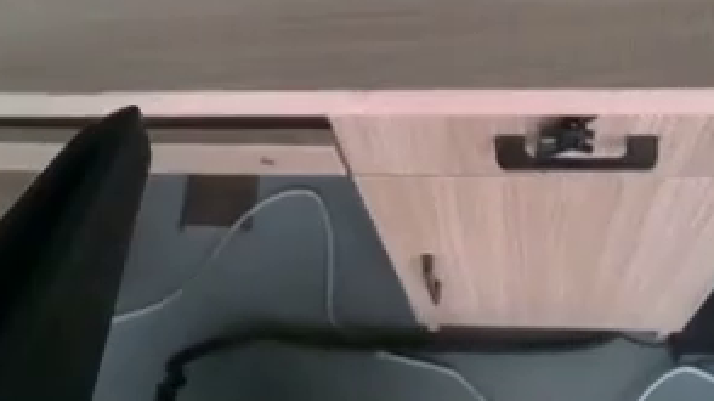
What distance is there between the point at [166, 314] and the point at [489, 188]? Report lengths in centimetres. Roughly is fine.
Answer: Approximately 73 centimetres.
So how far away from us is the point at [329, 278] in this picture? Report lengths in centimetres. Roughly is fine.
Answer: That's 118 centimetres.
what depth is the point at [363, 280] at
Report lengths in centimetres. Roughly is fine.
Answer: I'd say 117 centimetres.
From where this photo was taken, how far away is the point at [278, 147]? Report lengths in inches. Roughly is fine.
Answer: About 22 inches from the camera.
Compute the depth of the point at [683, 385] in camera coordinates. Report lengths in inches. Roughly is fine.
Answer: Somewhere near 41 inches.
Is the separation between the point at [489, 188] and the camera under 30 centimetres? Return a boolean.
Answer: False
